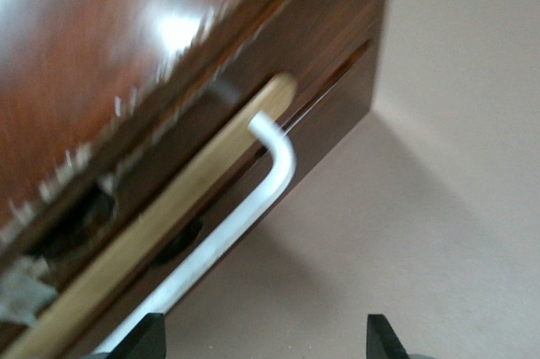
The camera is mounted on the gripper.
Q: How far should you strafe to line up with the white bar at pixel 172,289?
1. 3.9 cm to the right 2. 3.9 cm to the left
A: 2.
